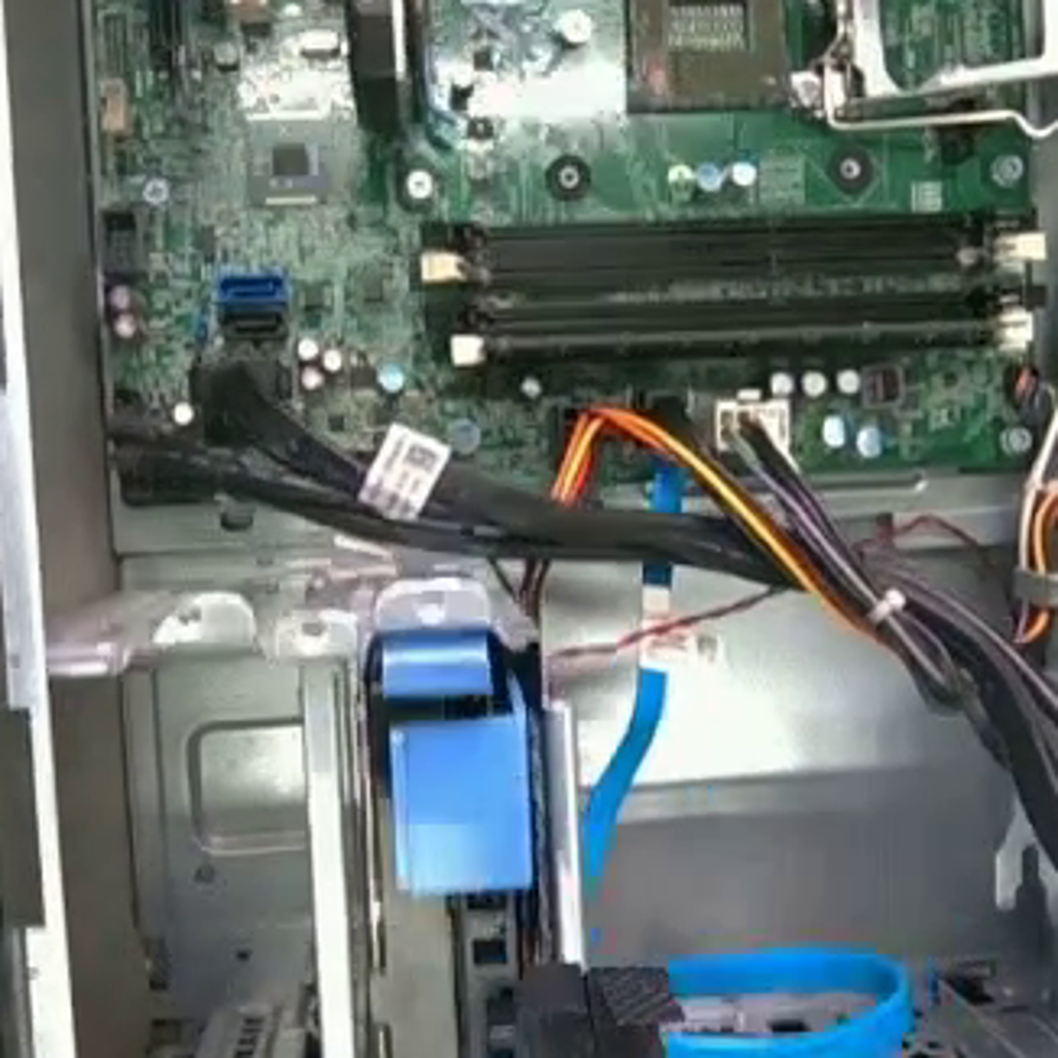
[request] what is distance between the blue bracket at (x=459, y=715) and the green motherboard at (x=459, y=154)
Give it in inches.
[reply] 7.2in.
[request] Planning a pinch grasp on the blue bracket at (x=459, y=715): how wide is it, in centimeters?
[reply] 2.1cm.
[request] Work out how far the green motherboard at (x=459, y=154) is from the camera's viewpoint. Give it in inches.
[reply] 13.1in.
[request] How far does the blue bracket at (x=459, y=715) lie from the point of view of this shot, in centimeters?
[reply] 20.1cm.
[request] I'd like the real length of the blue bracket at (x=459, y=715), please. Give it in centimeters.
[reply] 4.1cm.
